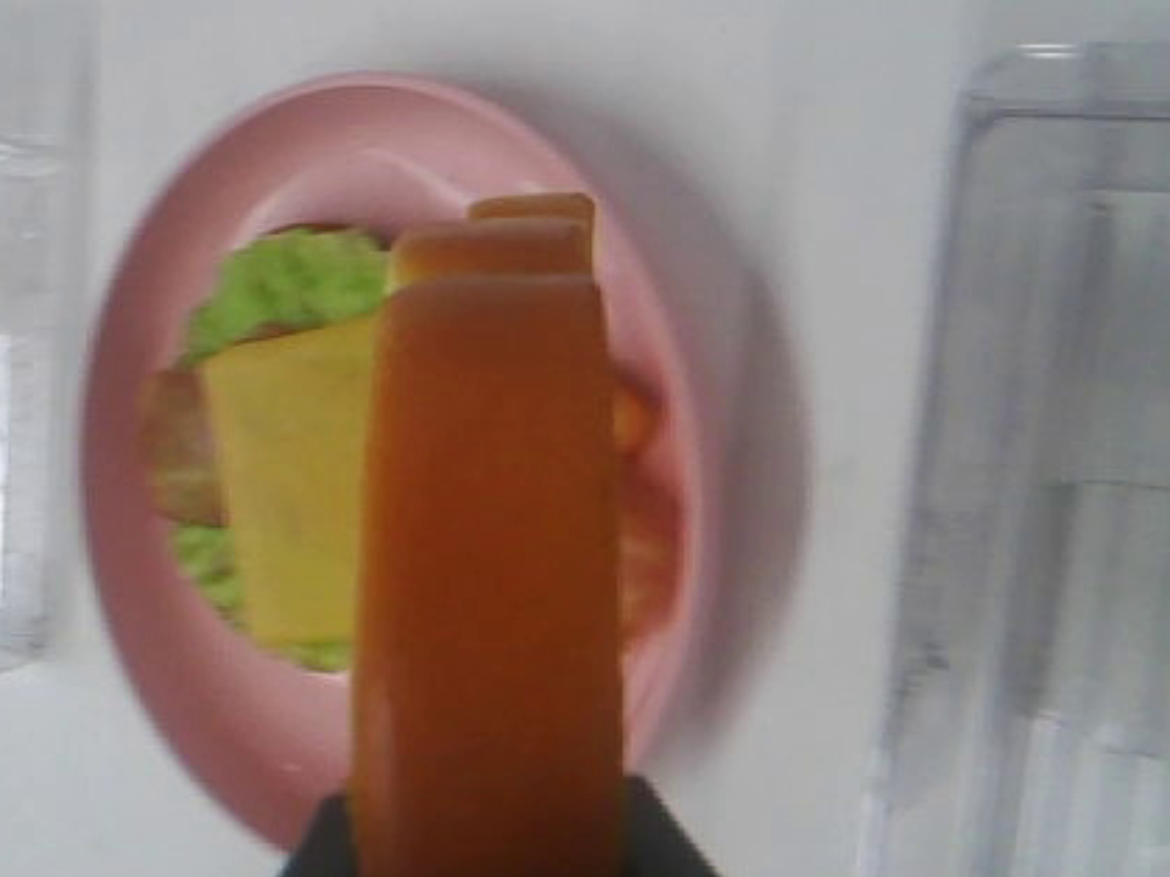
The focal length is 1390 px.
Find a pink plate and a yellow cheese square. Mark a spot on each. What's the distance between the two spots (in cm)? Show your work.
Pink plate: pixel (386, 155), depth ≈ 37.1 cm
Yellow cheese square: pixel (286, 395), depth ≈ 35.7 cm
Difference across the image ≈ 7.0 cm
Depth difference = 37.1 − 35.7 = 1.4 cm
Distance = √(difference across the image² + depth difference²) = √(7.0² + 1.4²) = 7.1 cm
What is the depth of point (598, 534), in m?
0.09
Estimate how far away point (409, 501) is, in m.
0.09
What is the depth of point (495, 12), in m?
0.36
